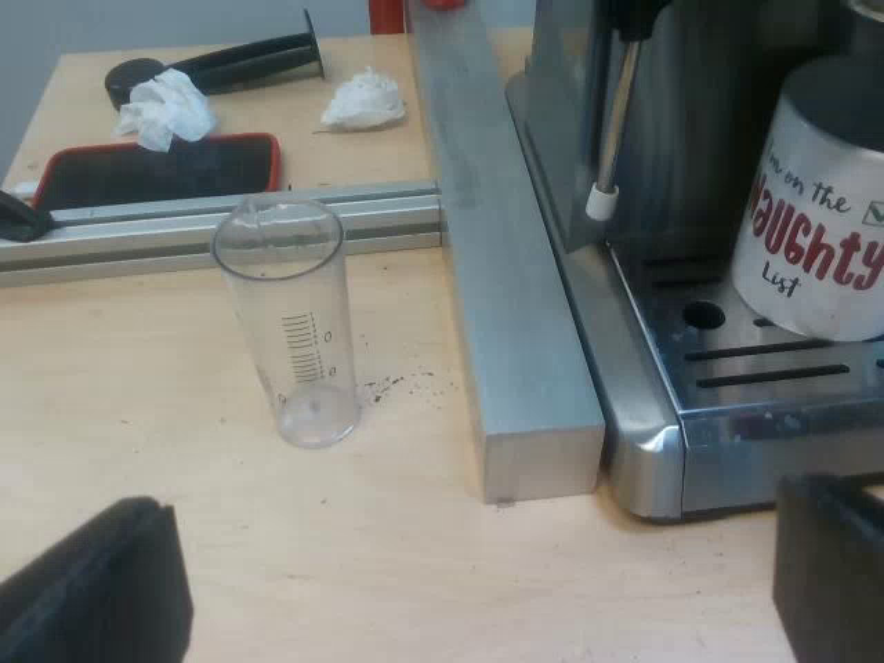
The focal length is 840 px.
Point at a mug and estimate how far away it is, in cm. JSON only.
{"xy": [821, 207], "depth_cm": 32.2}
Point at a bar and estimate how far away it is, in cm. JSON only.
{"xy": [504, 278], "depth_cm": 40.4}
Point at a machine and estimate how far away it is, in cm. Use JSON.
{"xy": [651, 442], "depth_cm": 33.5}
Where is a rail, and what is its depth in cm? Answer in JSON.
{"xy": [165, 232], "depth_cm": 46.4}
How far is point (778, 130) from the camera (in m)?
0.330
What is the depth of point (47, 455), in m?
0.397
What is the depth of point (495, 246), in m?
0.420
